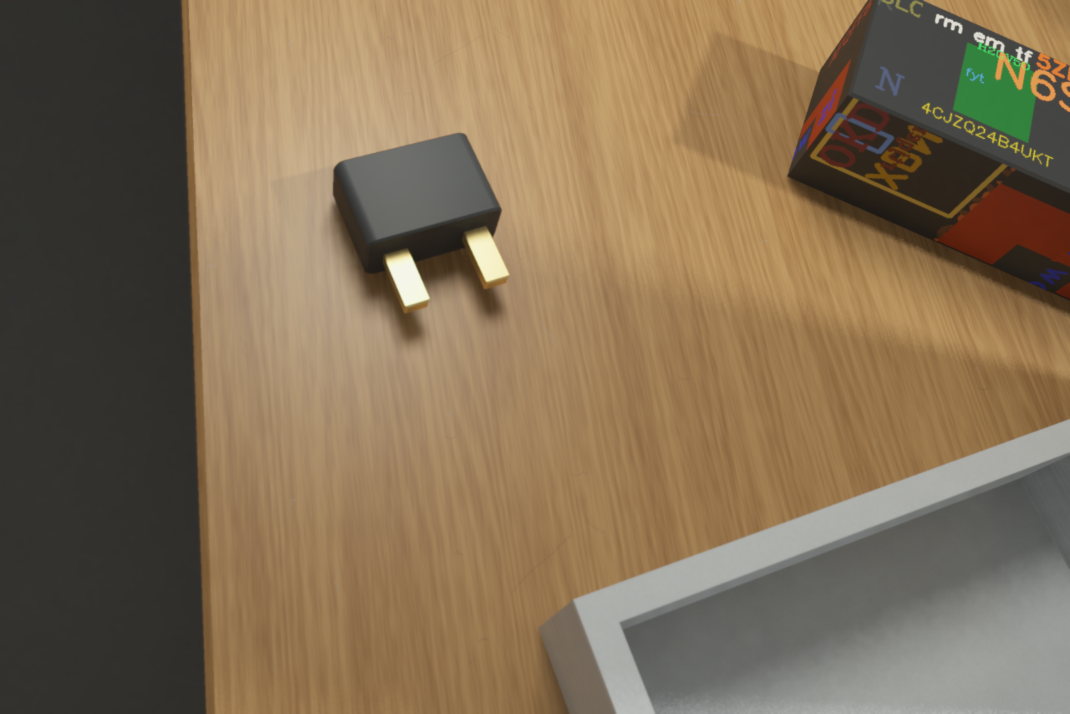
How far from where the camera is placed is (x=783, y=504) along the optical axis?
0.254 m

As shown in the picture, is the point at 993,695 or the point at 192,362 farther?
the point at 192,362

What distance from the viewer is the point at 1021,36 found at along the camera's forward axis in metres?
0.346

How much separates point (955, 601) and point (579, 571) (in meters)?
0.097

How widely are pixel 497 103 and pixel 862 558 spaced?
161 mm

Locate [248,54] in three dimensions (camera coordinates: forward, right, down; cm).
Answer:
(27.8, -8.1, -8.5)

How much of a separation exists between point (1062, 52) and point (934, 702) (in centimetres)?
23.7

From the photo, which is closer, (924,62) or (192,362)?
(924,62)

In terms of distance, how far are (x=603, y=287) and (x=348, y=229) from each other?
7.0cm

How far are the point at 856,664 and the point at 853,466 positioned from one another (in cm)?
5.2

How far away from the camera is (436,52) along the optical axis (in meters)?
0.292

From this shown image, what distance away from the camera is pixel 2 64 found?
1.027m

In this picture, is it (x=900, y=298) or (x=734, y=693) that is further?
(x=900, y=298)

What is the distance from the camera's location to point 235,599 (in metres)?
0.218

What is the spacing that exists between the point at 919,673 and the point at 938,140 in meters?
0.138

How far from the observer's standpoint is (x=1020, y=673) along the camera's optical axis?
245mm

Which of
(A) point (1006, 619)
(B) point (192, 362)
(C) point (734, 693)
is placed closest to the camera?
(C) point (734, 693)

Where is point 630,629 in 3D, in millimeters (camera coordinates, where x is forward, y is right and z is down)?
(230, 22, 64)

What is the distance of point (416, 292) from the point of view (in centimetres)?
24.6

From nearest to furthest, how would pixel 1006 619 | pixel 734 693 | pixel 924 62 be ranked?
pixel 734 693, pixel 1006 619, pixel 924 62

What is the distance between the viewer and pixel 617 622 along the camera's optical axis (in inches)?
7.77

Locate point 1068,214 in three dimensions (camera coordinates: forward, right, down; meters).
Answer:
(0.271, 0.147, -0.039)

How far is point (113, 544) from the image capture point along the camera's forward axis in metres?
0.856
